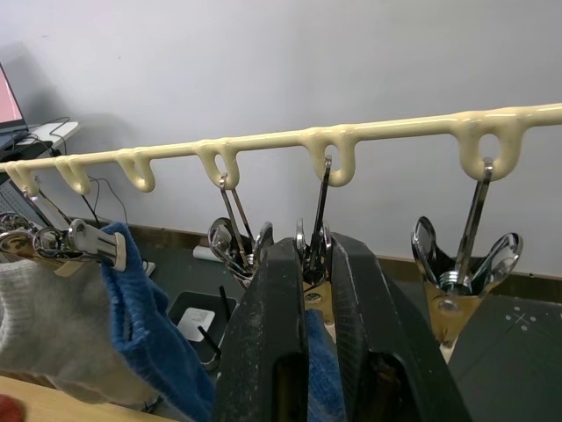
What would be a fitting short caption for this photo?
Robot gripper at a clip hanger
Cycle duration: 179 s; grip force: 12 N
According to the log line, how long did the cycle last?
The cycle lasted 179 s.
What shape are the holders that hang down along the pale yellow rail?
They are rounded, U-shaped loops.
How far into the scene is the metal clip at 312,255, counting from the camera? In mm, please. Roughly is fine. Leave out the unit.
106
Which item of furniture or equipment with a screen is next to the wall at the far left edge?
A laptop
